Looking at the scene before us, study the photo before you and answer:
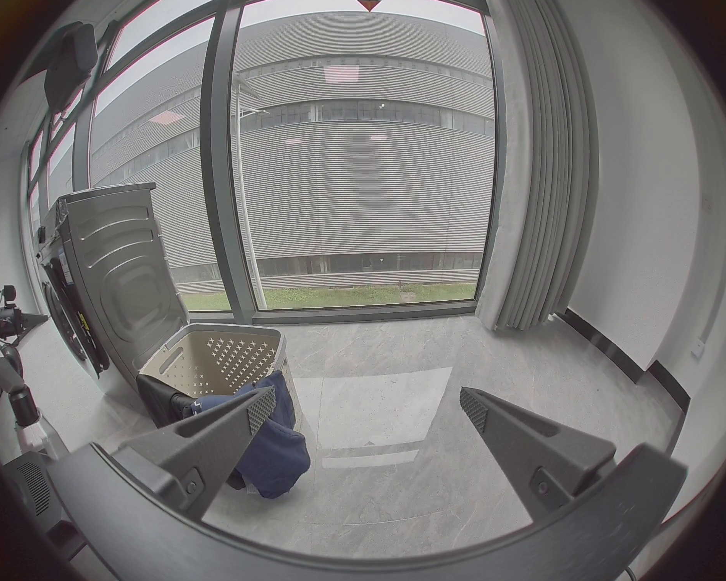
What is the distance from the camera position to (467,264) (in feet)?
3.762

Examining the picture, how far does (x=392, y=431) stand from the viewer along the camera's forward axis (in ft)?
1.868

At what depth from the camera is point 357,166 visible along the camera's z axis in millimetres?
871

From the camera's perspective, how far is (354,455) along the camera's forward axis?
49.8cm

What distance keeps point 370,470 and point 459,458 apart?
0.887ft

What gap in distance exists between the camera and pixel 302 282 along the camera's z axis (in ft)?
3.640

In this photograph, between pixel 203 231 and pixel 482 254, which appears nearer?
pixel 203 231

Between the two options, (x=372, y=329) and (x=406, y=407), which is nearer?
(x=406, y=407)

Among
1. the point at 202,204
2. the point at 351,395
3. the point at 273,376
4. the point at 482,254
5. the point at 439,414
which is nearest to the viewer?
the point at 273,376

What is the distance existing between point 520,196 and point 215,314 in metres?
1.791

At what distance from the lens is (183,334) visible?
1.593 ft

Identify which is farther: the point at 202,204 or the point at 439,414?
the point at 202,204

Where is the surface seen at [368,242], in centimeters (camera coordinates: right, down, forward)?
(3.1, -25.4, 104.4)

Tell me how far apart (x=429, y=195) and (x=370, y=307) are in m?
0.705

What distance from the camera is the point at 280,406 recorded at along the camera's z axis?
1.226 ft

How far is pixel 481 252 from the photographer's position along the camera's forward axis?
111.7 centimetres

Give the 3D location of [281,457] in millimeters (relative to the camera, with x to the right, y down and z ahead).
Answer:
(-172, 357, 335)

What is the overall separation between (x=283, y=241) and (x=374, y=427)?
3.089 feet

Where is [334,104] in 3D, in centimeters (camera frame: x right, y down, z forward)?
(-13.5, -87.4, 72.2)

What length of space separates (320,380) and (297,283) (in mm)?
567

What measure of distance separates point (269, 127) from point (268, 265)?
715 mm

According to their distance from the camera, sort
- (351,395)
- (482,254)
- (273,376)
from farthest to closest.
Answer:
(482,254)
(351,395)
(273,376)

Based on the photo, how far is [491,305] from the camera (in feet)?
3.138
